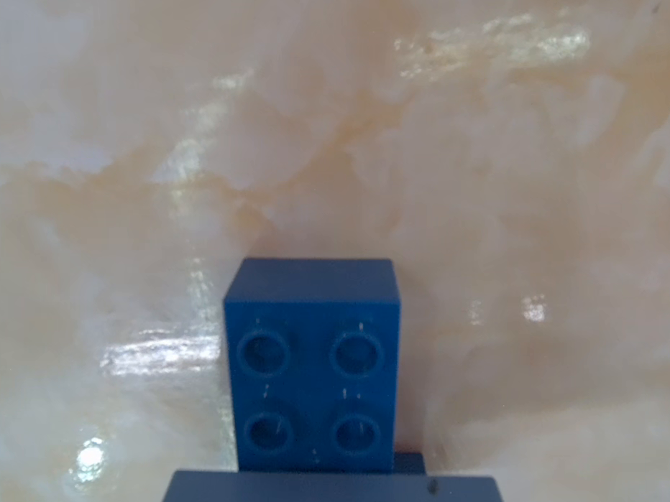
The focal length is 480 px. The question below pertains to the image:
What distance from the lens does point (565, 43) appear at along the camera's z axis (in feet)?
0.280

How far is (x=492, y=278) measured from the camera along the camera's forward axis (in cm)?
9.9

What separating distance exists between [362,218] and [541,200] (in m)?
0.034

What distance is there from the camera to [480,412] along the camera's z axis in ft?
0.357

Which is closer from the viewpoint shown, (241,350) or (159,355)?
(241,350)

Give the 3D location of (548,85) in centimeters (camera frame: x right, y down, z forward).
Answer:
(3.7, -2.7, 8.7)

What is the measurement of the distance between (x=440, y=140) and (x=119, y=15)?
6.0cm

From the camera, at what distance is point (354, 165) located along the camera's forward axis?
0.092m

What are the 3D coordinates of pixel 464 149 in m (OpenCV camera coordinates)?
(0.024, -0.017, 0.091)

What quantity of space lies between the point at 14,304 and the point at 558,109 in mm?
114

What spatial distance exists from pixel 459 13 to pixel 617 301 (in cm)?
6.2

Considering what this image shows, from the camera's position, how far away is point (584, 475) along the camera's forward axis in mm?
115

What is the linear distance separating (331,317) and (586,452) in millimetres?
76

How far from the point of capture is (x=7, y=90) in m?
0.087

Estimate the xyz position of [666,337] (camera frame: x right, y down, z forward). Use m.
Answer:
(0.070, 0.017, 0.103)

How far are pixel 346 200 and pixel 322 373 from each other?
0.031m

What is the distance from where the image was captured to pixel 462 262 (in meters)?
0.097

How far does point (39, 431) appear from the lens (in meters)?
0.111

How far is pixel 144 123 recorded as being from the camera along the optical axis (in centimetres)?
8.9

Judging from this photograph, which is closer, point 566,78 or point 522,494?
point 566,78
